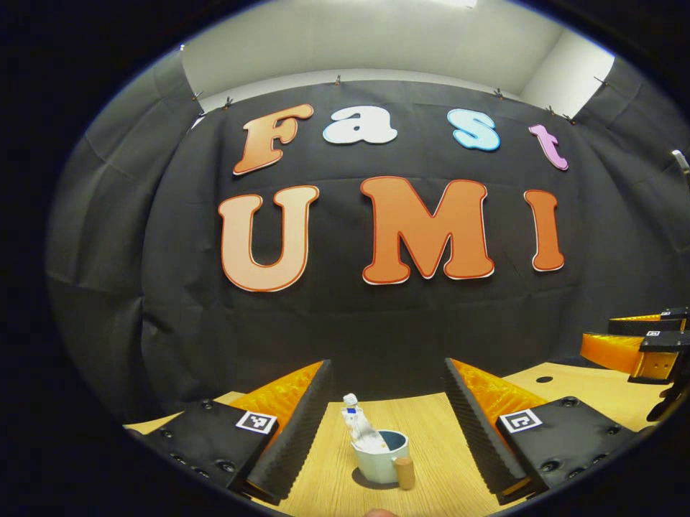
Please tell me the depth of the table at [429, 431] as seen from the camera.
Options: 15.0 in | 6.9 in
15.0 in
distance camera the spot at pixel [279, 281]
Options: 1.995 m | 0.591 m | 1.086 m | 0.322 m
0.591 m
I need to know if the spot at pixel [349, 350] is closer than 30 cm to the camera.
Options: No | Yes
No
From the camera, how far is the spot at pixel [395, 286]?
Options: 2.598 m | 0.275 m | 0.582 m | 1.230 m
0.582 m
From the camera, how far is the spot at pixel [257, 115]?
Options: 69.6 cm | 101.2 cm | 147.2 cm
69.6 cm
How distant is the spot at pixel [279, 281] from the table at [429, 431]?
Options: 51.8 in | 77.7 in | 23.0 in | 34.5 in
23.0 in
